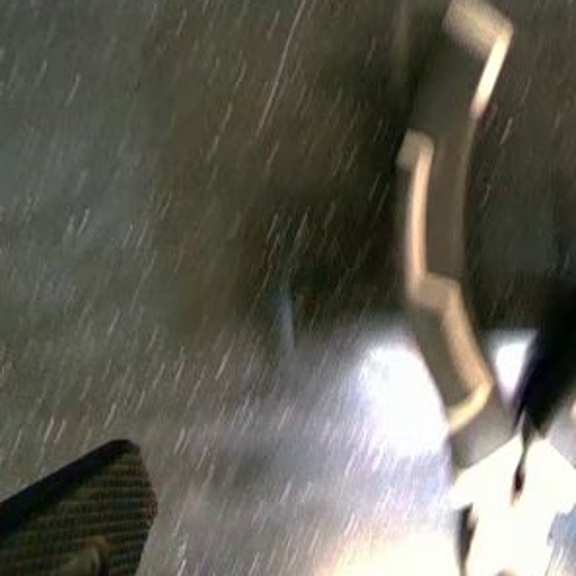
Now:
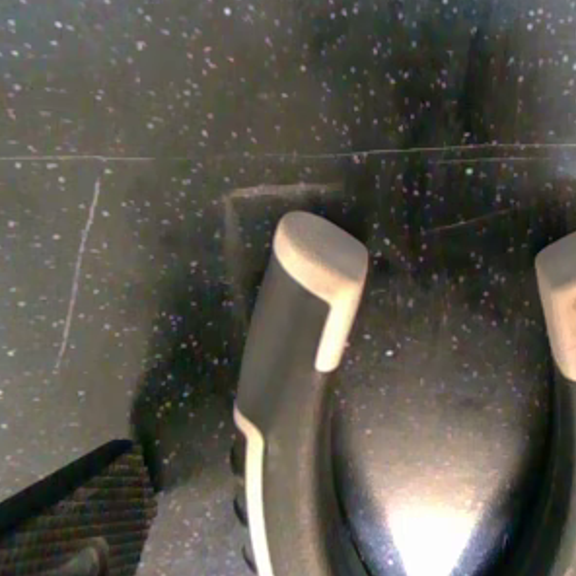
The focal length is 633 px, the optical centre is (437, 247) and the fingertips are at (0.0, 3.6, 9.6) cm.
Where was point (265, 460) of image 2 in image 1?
[433, 163]
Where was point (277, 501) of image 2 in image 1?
[436, 198]
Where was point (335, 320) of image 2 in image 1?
[492, 64]
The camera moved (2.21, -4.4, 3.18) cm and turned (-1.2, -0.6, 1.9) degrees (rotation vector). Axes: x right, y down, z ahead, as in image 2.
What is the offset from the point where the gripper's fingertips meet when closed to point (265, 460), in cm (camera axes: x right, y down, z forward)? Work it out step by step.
Match in image 1: (433, 163)
Lens distortion: small
Corrected for the turn = (433, 163) rotated by (1.2, 0.6, -1.9) degrees = (437, 150)
Disparity in y = 150 - 460 = -310 px
Pixels from centre = 150 - 247 = -97 px
Depth = (focal length * move down - pixels from centre * move ahead) / disparity = (633 * (-4.4) - (-97) * 3.18) / (-310) = (-2785.2 - (-308.46)) / (-310) = -2476.74 / (-310) = 8.0 cm
Right of the camera = (x - centre x) * depth / focal length = (265 - 437) * 8.0 / 633 = -2.2 cm
Down from the camera = (y - centre y) * depth / focal length = (460 - 247) * 8.0 / 633 = 2.7 cm
Offset = (right, down, depth) - fingertips = (-2.2, 2.7, 8.0) - (0.0, 3.6, 9.6) = (-2.2, -0.9, -1.6) cm
Would closing now pinch that exact spot? maybe
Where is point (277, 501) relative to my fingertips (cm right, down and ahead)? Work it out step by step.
Match in image 1: (436, 198)
Lens distortion: small
Corrected for the turn = (436, 198) rotated by (1.2, 0.6, -1.9) degrees = (441, 185)
Disparity in y = 185 - 501 = -316 px
Pixels from centre = 185 - 247 = -62 px
Depth = (focal length * move down - pixels from centre * move ahead) / disparity = (633 * (-4.4) - (-62) * 3.18) / (-316) = (-2785.2 - (-197.16)) / (-316) = -2588.04 / (-316) = 8.2 cm
Right of the camera = (x - centre x) * depth / focal length = (277 - 437) * 8.2 / 633 = -2.1 cm
Down from the camera = (y - centre y) * depth / focal length = (501 - 247) * 8.2 / 633 = 3.3 cm
Offset = (right, down, depth) - fingertips = (-2.1, 3.3, 8.2) - (0.0, 3.6, 9.6) = (-2.1, -0.3, -1.4) cm
Would closing now pinch that exact spot? maybe
